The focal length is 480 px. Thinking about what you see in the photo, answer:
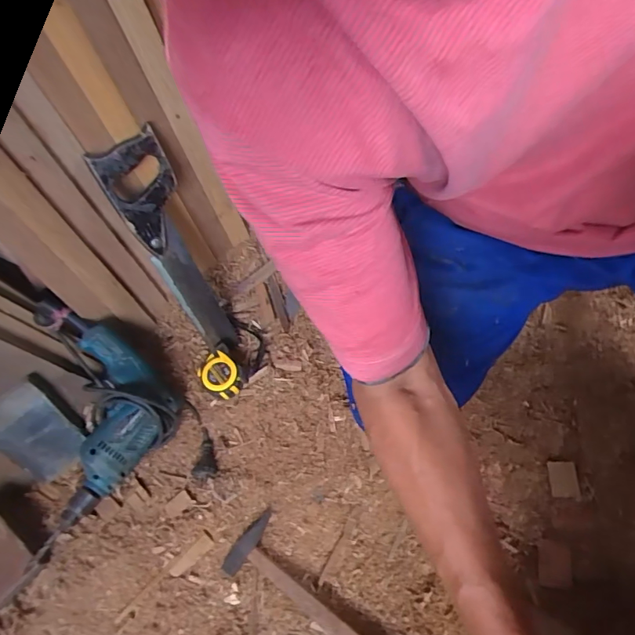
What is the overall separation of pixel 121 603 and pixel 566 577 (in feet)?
1.90

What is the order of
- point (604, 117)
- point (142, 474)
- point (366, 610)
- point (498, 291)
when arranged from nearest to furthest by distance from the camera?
1. point (604, 117)
2. point (498, 291)
3. point (366, 610)
4. point (142, 474)

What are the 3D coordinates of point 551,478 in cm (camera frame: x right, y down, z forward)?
(33.8, 23.2, 68.6)

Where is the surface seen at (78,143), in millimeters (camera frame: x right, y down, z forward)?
(-296, -216, 590)

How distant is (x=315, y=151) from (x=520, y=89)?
10.9 cm

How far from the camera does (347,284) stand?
12.69 inches

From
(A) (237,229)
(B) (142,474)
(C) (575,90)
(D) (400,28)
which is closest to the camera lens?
(D) (400,28)

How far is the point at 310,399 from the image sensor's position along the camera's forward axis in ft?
2.41

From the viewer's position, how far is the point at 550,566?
2.087 feet

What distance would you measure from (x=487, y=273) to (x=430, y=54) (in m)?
0.35

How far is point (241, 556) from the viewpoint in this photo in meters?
0.62

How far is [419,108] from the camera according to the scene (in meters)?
0.23

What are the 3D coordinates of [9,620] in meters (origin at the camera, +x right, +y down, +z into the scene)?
(-0.366, 0.361, 0.566)

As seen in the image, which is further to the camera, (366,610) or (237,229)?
(237,229)

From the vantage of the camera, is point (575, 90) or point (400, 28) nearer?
point (400, 28)

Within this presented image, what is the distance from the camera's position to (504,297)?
0.54 metres

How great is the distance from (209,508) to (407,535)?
27.8 cm

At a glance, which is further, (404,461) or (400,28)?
(404,461)

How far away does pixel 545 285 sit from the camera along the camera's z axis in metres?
0.52

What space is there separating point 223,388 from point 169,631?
31.0 centimetres

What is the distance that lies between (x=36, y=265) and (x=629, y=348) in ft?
2.92

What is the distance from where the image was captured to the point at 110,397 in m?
0.67

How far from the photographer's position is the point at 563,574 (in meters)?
0.63
